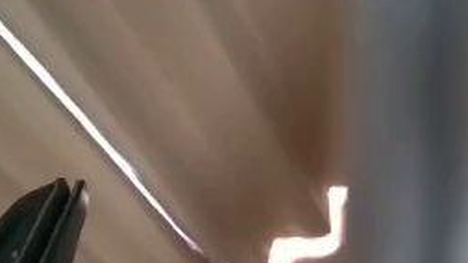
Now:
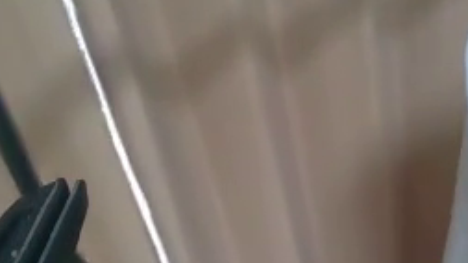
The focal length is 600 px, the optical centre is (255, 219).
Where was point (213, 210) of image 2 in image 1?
[122, 49]
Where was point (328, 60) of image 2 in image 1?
out of view
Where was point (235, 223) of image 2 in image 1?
[154, 58]
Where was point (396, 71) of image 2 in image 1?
out of view
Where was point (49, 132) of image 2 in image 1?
out of view
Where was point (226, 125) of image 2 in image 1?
out of view
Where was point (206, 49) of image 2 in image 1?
out of view
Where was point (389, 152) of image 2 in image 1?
out of view
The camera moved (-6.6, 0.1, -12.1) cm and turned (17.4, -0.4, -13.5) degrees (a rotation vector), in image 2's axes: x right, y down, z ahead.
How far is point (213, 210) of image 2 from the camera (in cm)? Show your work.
Same point in image 1: (122, 49)
Lens distortion: small
With the camera's turn undone = (122, 49) rotated by (-17.4, 0.4, 13.5) degrees = (153, 210)
Parallax in x = 153 - 213 = -60 px
Pixels from centre = 153 - 255 = -102 px
Depth = (focal length * move right - pixels from centre * move ahead) / parallax = (600 * (-6.6) - (-102) * (-12.1)) / (-60) = (-3960 - 1234.2) / (-60) = -5194.2 / (-60) = 86.6 cm
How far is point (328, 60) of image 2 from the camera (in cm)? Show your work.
Same point in image 1: out of view, so can't triangulate
Depth: about 80.5 cm
